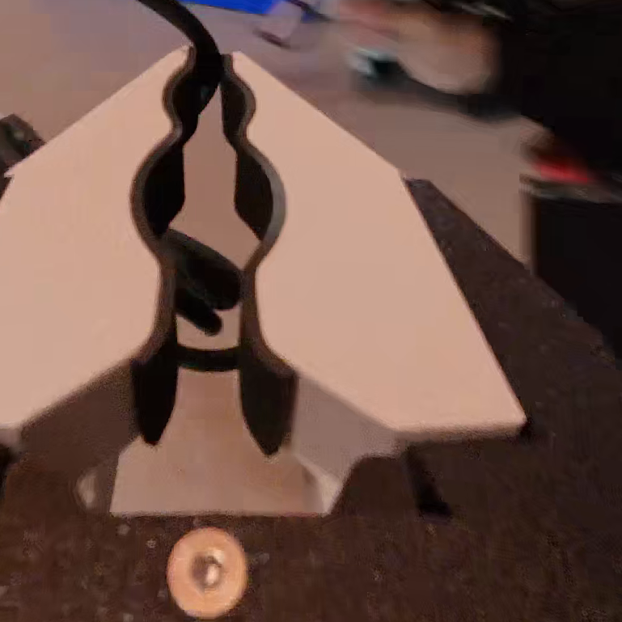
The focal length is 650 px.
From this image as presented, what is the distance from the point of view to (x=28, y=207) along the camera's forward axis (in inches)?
3.38

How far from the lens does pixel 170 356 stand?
0.276 feet

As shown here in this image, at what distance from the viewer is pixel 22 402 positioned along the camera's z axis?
68mm

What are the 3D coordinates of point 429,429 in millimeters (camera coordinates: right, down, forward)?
(11, 10, 72)

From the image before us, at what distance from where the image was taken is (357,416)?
72mm

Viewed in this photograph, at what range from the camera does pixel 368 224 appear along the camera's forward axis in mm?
91

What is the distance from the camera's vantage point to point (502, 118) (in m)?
0.462

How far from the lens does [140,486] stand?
0.331 m

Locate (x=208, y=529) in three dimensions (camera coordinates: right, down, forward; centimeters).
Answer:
(-0.9, 1.7, 5.9)

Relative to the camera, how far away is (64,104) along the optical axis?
43.7 cm

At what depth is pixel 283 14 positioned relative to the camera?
452 millimetres
